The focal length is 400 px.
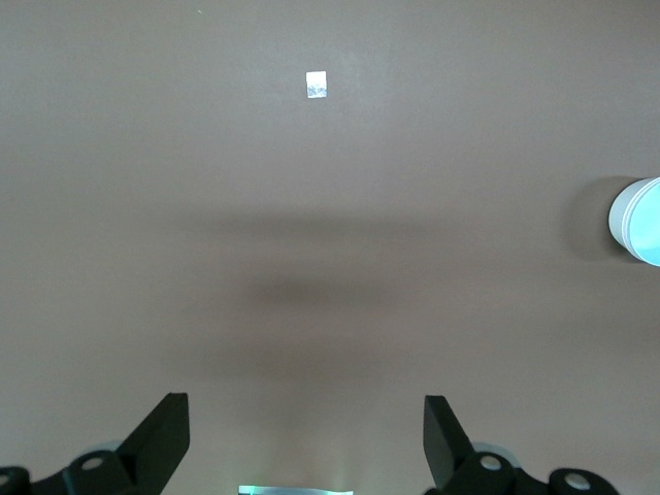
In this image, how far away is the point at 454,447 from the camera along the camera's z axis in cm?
11.5

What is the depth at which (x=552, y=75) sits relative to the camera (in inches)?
19.70

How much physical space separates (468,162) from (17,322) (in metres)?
0.692

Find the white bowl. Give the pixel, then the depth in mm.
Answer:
[623, 216], 519 mm

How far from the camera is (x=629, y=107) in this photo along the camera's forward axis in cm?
51.1

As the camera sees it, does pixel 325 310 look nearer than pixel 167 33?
No

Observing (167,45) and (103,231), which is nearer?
(167,45)

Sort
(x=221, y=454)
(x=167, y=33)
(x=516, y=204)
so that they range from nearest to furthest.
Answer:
(x=167, y=33)
(x=516, y=204)
(x=221, y=454)

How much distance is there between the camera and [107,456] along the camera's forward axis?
107 millimetres

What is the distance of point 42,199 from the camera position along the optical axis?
539mm

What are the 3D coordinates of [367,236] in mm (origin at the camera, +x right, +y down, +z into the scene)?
(48, -21, 558)

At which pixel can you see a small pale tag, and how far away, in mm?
(318, 86), 502 mm

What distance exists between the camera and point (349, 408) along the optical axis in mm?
637

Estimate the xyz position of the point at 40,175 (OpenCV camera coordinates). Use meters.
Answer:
(-0.392, -0.102, 0.530)

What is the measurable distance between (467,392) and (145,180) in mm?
570

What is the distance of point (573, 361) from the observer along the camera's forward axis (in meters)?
0.615

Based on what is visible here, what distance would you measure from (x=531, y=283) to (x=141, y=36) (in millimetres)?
615

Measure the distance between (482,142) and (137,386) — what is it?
62.3 cm

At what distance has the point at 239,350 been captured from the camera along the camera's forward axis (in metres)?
0.607
